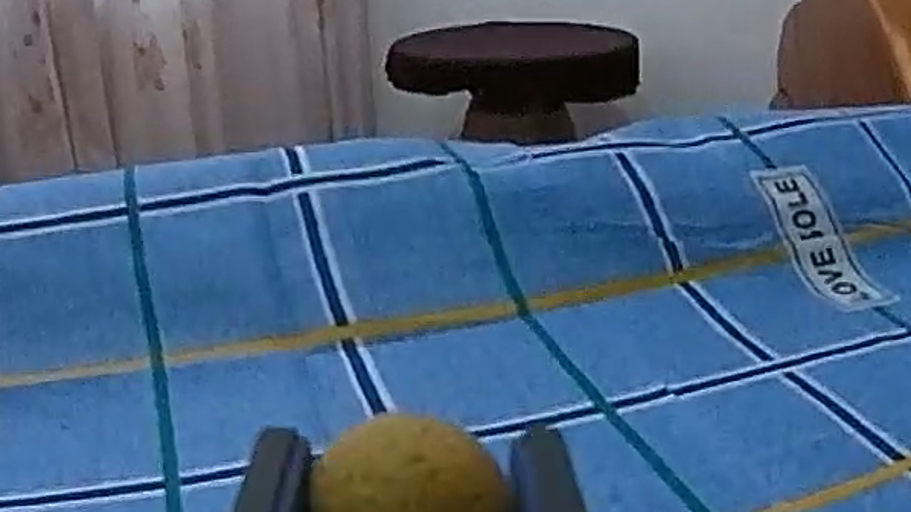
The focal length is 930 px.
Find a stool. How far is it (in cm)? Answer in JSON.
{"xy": [515, 70], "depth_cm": 203.6}
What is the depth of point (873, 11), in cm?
131.3
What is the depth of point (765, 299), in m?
0.397
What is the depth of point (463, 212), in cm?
41.5
